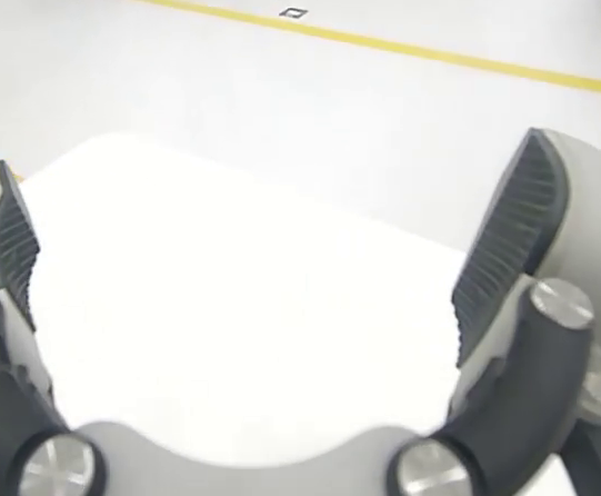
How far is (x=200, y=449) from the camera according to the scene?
12.61 inches

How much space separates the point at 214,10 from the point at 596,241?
270.1 cm

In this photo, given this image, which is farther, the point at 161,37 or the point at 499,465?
the point at 161,37

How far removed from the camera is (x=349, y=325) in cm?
37.9

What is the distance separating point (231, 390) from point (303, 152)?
134.4cm

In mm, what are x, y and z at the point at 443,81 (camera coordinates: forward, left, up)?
(1898, -556, 658)

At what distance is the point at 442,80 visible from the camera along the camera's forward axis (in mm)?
1898

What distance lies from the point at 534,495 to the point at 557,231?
0.919 ft

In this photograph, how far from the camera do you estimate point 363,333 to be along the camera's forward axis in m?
0.375

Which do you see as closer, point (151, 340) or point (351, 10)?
point (151, 340)

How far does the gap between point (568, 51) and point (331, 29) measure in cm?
99.1

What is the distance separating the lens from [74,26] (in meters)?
2.309

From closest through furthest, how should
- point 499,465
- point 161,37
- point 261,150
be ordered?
point 499,465
point 261,150
point 161,37

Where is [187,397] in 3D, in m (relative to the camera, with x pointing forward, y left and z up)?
(0.340, 0.074, -0.090)

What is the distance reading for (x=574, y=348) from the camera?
73mm

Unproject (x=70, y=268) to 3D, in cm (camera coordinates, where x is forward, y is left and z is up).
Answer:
(40.3, 19.0, -1.5)

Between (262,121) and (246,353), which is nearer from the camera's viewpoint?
(246,353)

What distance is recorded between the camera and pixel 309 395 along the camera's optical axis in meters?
0.345

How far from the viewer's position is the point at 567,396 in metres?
0.071

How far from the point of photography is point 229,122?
1.737 metres

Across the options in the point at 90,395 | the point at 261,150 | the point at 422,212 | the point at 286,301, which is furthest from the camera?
the point at 261,150

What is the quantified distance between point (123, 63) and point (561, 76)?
179.6cm

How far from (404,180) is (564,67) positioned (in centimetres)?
95.7
